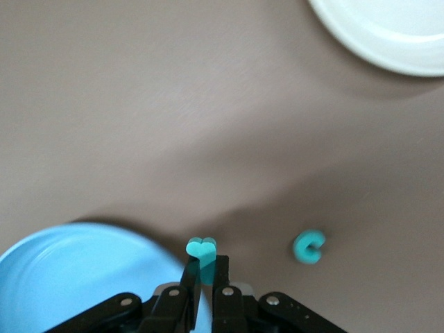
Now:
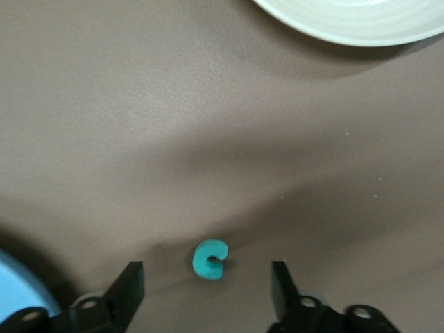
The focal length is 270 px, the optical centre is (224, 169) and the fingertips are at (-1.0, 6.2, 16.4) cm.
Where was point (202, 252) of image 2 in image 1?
[303, 242]
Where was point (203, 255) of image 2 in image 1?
[303, 244]
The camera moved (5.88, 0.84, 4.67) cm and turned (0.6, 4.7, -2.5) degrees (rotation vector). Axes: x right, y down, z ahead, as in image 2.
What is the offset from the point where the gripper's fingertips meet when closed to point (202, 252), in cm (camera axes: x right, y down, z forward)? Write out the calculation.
In image 1: (303, 242)
Lens distortion: small
Without the rotation = (303, 242) rotated by (-0.6, -4.7, 2.5) degrees = (276, 246)
Disparity in x = 276 - 202 = 74 px
Pixels from centre = 276 - 224 = 52 px
Depth = (focal length * move right - pixels from centre * move ahead) / disparity = (270 * 5.88 - 52 * 4.67) / 74 = (1587.6 - 242.84) / 74 = 1344.76 / 74 = 18.2 cm
Right of the camera = (x - centre x) * depth / focal length = (202 - 224) * 18.2 / 270 = -1.5 cm
Down from the camera = (y - centre y) * depth / focal length = (252 - 169) * 18.2 / 270 = 5.6 cm
From the fingertips = (right, down, depth) - fingertips = (-1.5, 5.6, 18.2) - (-1.0, 6.2, 16.4) = (-0.5, -0.6, 1.8) cm
If I closed now, would that point be between the fingertips? no
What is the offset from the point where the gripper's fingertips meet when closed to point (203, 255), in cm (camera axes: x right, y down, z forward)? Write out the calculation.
In image 1: (303, 244)
Lens distortion: small
Without the rotation = (303, 244) rotated by (-0.6, -4.7, 2.5) degrees = (276, 248)
Disparity in x = 276 - 203 = 73 px
Pixels from centre = 276 - 224 = 52 px
Depth = (focal length * move right - pixels from centre * move ahead) / disparity = (270 * 5.88 - 52 * 4.67) / 73 = (1587.6 - 242.84) / 73 = 1344.76 / 73 = 18.4 cm
Right of the camera = (x - centre x) * depth / focal length = (203 - 224) * 18.4 / 270 = -1.4 cm
Down from the camera = (y - centre y) * depth / focal length = (255 - 169) * 18.4 / 270 = 5.9 cm
From the fingertips = (right, down, depth) - fingertips = (-1.4, 5.9, 18.4) - (-1.0, 6.2, 16.4) = (-0.4, -0.3, 2.0) cm
If I closed now, would that point be between the fingertips? no
